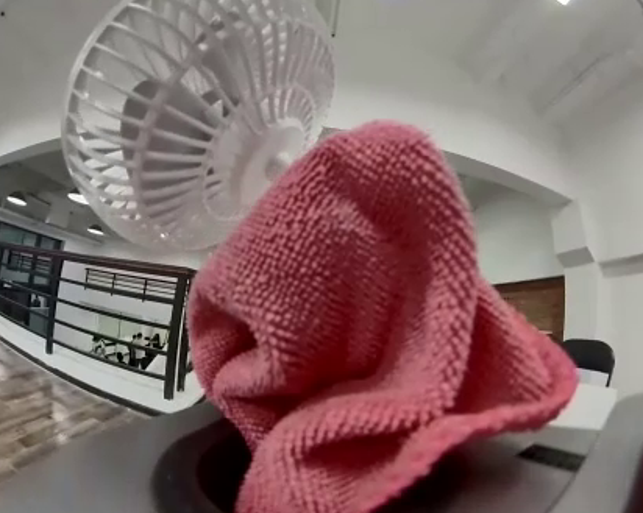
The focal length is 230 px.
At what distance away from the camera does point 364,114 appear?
5.479 ft

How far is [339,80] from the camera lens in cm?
173.5

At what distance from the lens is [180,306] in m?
1.32

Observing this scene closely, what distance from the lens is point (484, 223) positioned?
3509mm

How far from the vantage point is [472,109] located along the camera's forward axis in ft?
5.97

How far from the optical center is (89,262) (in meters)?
1.28

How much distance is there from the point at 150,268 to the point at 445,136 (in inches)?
94.87

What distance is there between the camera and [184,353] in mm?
1374

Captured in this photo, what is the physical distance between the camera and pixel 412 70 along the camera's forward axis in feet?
6.02

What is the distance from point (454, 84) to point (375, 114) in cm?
105.3

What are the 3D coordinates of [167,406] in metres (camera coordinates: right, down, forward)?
(-0.939, 0.930, 1.109)

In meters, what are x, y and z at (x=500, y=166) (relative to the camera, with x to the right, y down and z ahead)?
(1.521, -0.776, 1.707)

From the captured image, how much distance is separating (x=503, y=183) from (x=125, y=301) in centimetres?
853.9
